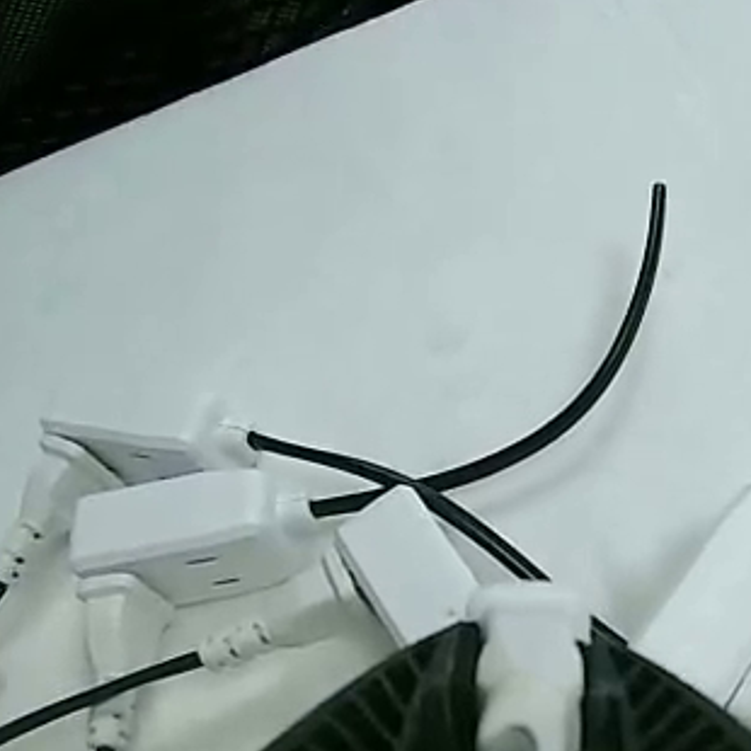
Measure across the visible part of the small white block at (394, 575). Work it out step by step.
Actual size ~ 2.0 cm
Endpoints: (366, 594), (446, 541)
Apparent size = sqrt((446 - 366)**2 + (594 - 541)**2) = 96 px
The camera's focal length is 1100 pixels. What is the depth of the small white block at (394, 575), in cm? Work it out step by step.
Depth = focal length * actual size / apparent size = 1100 * 2.0 / 96 = 22.9 cm
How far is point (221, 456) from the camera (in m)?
0.269
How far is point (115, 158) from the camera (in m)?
0.381
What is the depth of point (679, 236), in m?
0.290
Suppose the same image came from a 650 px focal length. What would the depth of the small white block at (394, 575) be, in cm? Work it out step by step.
Depth = focal length * actual size / apparent size = 650 * 2.0 / 96 = 13.5 cm
